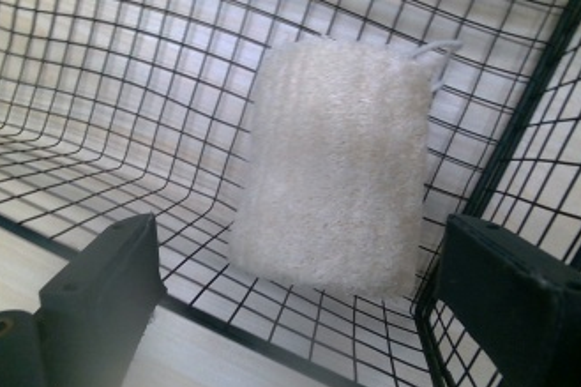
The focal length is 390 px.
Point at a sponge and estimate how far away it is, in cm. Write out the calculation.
Position in the image: (325, 228)
Opposite edges: (318, 287), (349, 43)
Size in the image = √((349 − 318)² + (287 − 43)²) = 246 px
Physical size ≈ 7.2 cm
Depth = focal length × physical size / size in the image = 390 × 7.2 / 246 = 11.4 cm
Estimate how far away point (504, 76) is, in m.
0.152
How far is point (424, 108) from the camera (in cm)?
11.9
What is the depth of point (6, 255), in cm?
23.2
